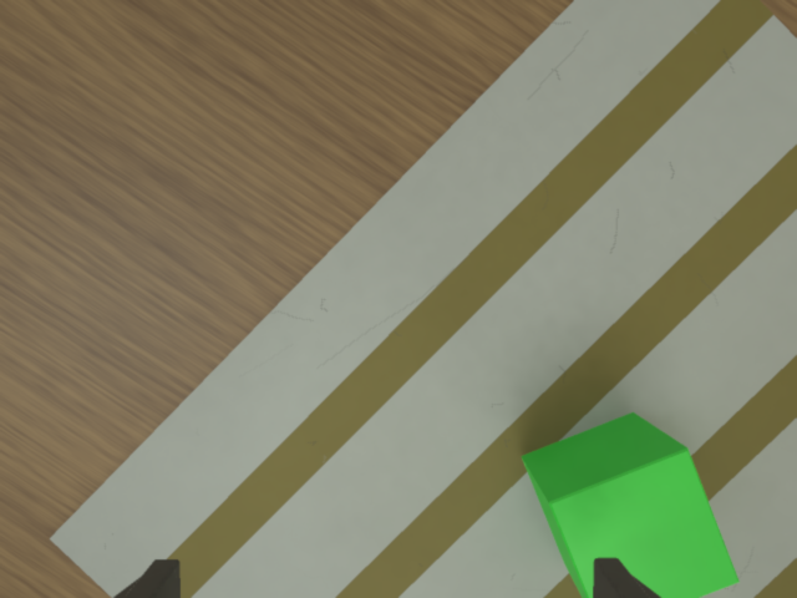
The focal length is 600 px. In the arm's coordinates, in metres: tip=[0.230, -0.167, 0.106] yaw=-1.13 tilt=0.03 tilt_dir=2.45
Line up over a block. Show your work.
Block: at (630, 508)
Where the gripper would land: (393, 489)
Gap right in the image ≈ 0.065 m
Gap up in the image ≈ 0.011 m, after correcting for the viewing angle (in raw pixels, the point is below the landing spot)
Image right, in the arm's axes = (cos(yaw), sin(yaw)) = (cos(-1.13), sin(-1.13)) = (0.427, -0.904)
Image up, in the arm's axes = (-sin(yaw), cos(yaw)) = (0.904, 0.427)
Move = gap right * image right + gap up * image up = 0.065 * (0.427, -0.904) + 0.011 * (0.904, 0.427) = (0.038, -0.054) m
Target = tip + move = (0.230, -0.167) + (0.038, -0.054) = (0.268, -0.221) m
Length of the move = sqrt(0.038^2 + (-0.054)^2) = 0.066 m
Already lined up (within 0.02 m)? 0.066 >= 0.02, so no
